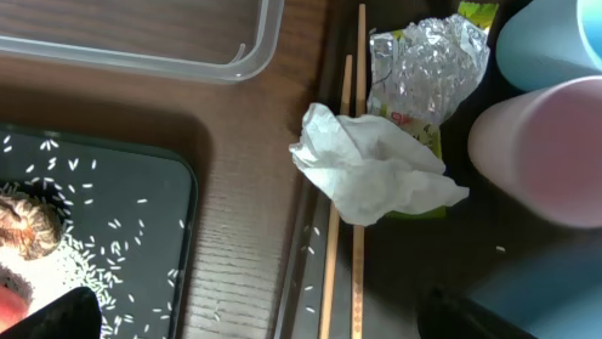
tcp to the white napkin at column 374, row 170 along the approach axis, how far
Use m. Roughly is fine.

0.15

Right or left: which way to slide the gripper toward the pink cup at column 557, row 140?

right

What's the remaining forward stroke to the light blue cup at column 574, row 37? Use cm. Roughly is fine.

13

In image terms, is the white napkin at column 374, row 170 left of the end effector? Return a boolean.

False

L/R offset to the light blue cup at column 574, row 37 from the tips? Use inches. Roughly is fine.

6 right

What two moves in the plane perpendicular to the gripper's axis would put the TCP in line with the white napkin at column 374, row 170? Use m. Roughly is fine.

0.07 right, 0.04 down

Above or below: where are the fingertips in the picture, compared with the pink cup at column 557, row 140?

Below

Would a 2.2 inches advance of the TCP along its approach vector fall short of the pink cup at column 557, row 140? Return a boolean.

True

